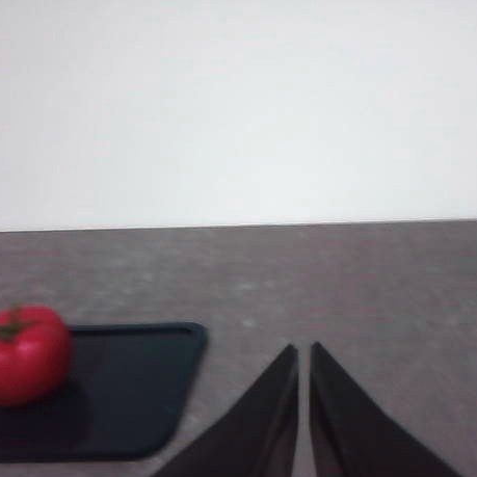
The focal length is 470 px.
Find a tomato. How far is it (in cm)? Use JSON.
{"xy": [15, 353], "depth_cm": 35.5}
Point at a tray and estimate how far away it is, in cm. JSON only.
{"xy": [127, 399], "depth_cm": 38.2}
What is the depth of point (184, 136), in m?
0.679
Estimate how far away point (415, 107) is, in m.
0.664
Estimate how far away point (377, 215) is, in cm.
72.8
